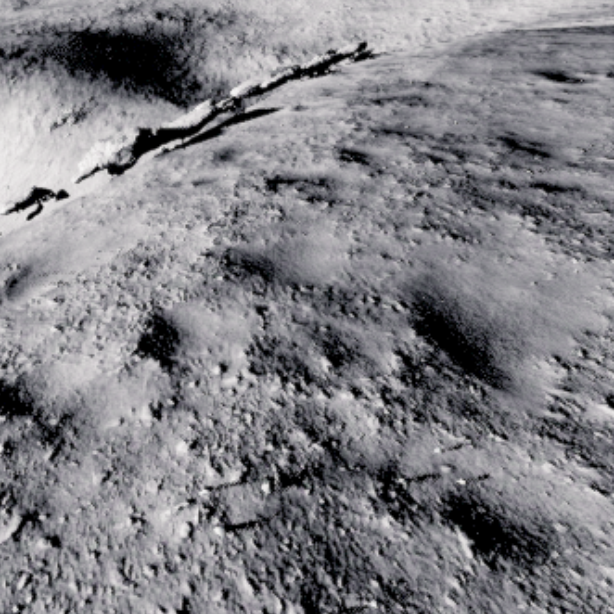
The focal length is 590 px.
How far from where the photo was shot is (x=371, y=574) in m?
2.73

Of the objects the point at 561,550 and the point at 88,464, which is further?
the point at 88,464

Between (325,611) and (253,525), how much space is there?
1.58 feet

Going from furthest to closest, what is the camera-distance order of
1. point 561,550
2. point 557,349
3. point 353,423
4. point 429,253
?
1. point 429,253
2. point 557,349
3. point 353,423
4. point 561,550

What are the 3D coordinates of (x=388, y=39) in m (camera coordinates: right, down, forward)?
(10.26, -33.45, 71.61)

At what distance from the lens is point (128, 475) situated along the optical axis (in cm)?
317

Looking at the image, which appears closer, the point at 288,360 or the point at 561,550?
the point at 561,550

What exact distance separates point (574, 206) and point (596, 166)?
1.17m

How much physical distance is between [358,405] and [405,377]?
1.21ft

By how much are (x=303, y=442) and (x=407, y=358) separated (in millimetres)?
931

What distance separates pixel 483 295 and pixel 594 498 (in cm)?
170

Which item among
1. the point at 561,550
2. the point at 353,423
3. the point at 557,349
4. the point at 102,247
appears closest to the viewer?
the point at 561,550

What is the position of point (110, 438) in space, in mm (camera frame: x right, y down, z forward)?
(-1113, 718, 3393)

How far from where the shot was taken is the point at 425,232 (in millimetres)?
5379

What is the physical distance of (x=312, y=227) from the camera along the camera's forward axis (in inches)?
221

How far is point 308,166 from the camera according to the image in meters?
7.26

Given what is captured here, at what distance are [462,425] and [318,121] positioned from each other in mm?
7235

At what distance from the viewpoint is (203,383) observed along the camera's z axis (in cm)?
377

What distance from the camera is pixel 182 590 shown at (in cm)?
266

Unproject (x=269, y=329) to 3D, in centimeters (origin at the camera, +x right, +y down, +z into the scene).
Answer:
(-28, 13, 423)

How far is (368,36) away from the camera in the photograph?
7449cm

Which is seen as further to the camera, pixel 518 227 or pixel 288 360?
pixel 518 227

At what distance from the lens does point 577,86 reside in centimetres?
948
